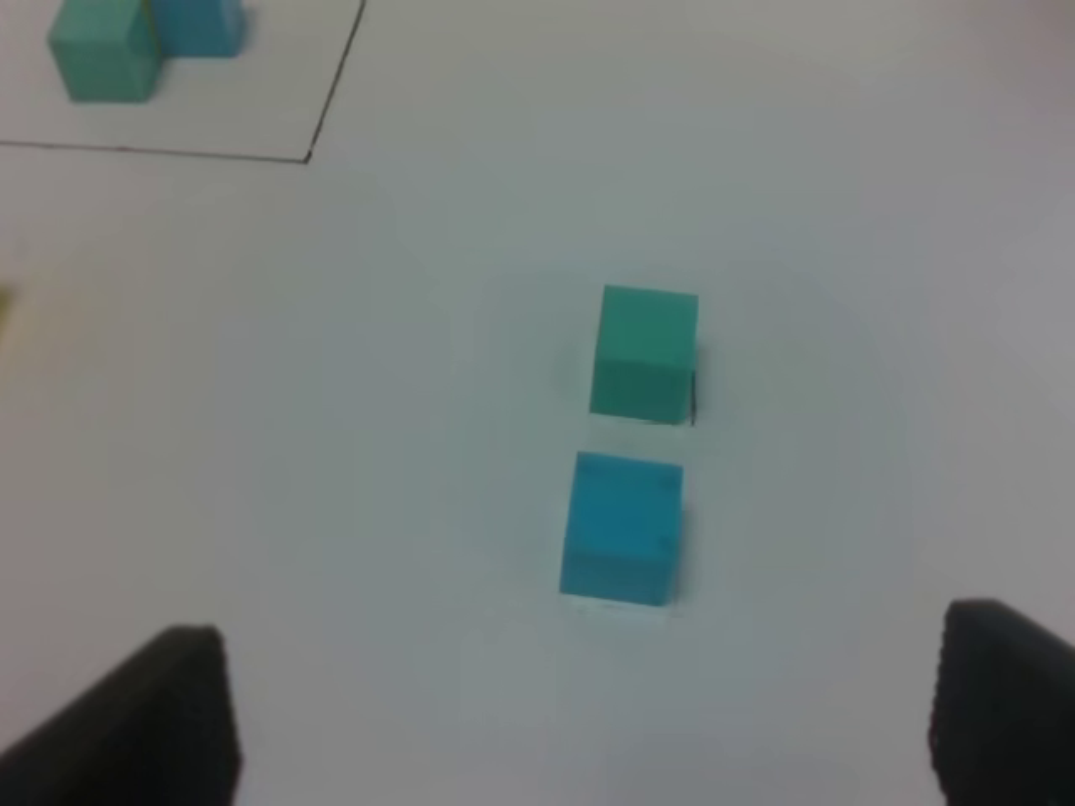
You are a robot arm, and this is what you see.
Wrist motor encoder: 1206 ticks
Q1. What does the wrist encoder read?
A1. 1206 ticks

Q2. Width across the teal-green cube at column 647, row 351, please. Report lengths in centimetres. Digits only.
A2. 3.9

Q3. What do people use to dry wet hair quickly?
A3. A hair dryer

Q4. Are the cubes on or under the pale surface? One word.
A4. On

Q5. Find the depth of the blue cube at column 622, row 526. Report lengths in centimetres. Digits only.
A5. 36.2

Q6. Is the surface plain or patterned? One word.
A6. Plain

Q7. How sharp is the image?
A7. The image is somewhat soft, with the dark gripper tips at the bottom looking blurry.

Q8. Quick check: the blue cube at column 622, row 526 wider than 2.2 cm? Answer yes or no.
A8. yes

